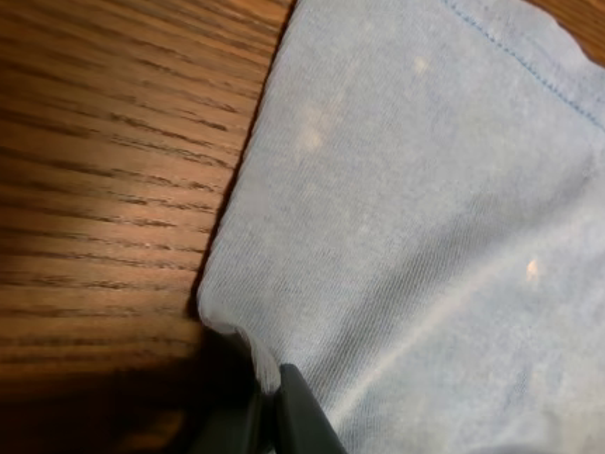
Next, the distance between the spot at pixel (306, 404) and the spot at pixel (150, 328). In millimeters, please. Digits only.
34

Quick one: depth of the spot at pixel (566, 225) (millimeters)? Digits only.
144

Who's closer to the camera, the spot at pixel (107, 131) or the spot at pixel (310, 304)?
spot at pixel (107, 131)

